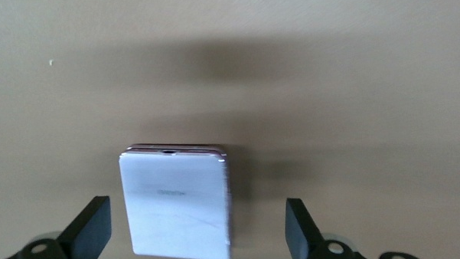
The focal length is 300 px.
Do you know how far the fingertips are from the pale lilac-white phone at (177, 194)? 1.5 in.
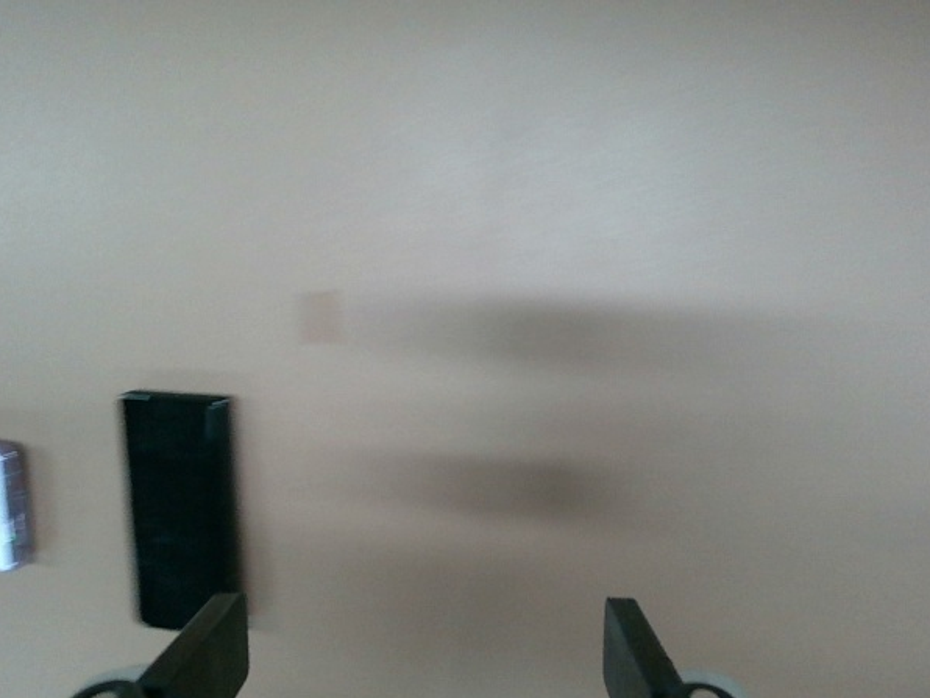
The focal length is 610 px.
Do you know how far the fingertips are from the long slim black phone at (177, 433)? 10.2 in.
